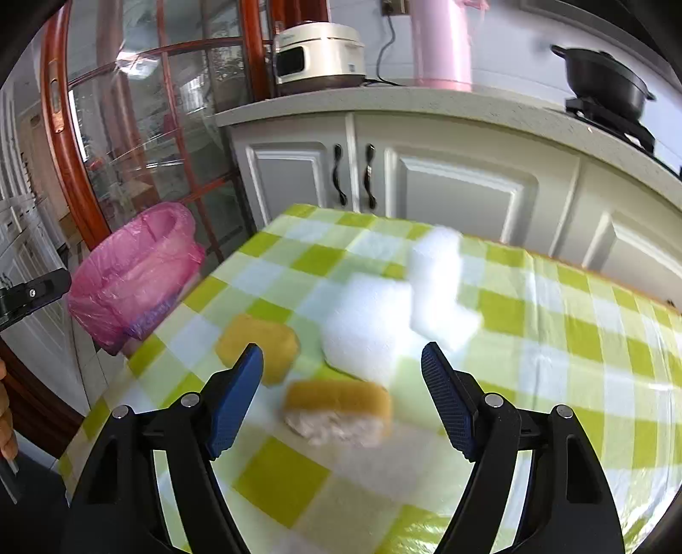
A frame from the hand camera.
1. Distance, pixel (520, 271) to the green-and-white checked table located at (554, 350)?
12.0 cm
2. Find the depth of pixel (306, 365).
21.9 cm
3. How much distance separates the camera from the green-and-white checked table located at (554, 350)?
19.0 cm
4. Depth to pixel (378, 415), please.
13.2 cm
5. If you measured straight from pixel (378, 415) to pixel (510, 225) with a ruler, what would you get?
37.6 cm
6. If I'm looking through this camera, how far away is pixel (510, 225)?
35.8 cm
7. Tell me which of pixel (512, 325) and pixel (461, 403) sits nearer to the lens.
pixel (461, 403)
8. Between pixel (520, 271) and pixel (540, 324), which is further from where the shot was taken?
pixel (520, 271)
